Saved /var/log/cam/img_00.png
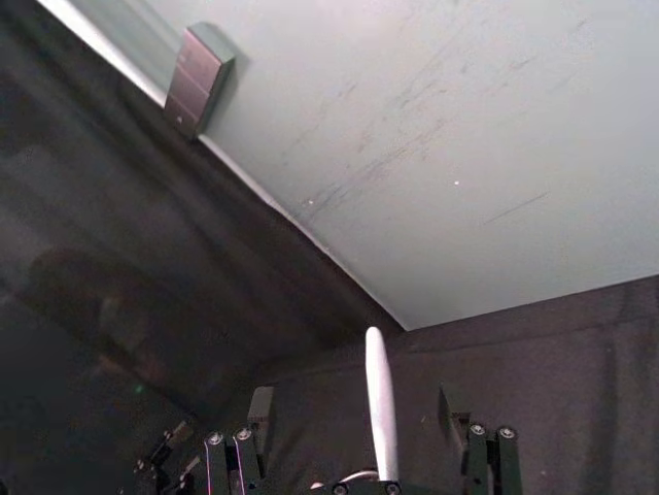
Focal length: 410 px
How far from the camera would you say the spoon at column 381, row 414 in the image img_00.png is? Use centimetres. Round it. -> Around 17 cm
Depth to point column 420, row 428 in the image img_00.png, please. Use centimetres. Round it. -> Around 38 cm
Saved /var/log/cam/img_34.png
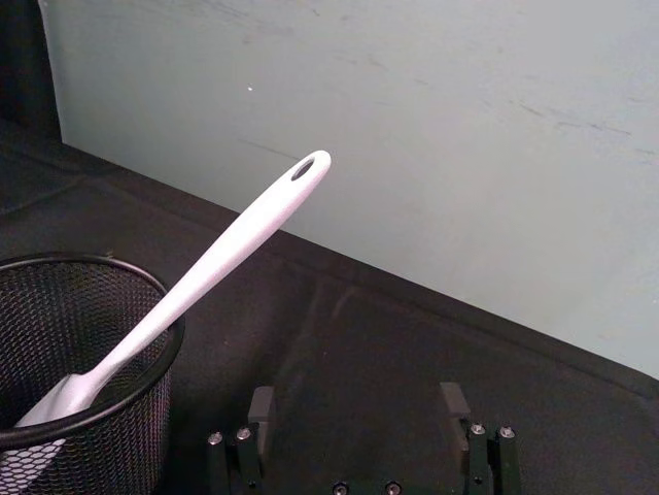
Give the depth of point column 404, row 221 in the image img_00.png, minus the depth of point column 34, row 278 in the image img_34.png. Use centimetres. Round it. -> 65 cm
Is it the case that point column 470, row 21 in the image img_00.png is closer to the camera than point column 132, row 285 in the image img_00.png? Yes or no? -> Yes
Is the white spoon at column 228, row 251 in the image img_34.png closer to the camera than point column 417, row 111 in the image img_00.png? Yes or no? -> Yes
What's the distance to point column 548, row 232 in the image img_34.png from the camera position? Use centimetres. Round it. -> Around 64 cm
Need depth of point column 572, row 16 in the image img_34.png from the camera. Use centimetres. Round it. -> Around 50 cm
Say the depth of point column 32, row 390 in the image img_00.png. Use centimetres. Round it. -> Around 81 cm
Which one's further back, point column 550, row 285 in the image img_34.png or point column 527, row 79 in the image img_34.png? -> Point column 550, row 285 in the image img_34.png
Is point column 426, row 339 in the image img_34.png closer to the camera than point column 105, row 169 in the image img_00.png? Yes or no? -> Yes
